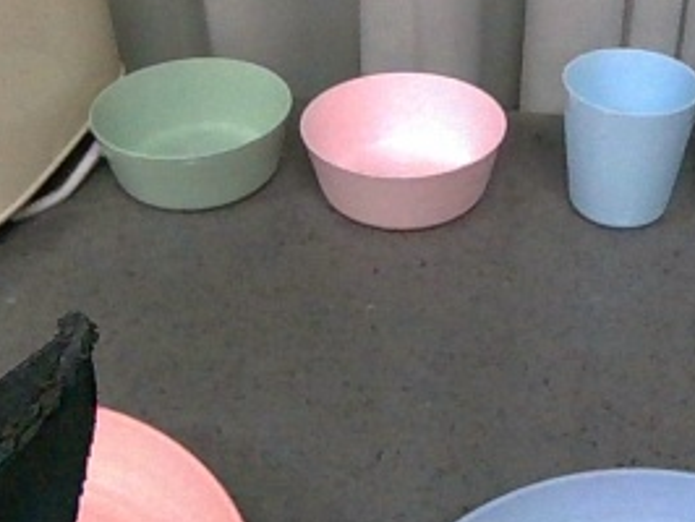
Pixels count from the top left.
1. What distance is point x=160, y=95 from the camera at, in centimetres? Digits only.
64.9
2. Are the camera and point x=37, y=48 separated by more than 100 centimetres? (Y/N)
N.
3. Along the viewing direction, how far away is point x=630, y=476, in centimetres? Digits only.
40.5
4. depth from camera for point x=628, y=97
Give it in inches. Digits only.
22.8
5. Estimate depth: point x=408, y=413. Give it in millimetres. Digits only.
469
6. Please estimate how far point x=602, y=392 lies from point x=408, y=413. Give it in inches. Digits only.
3.5
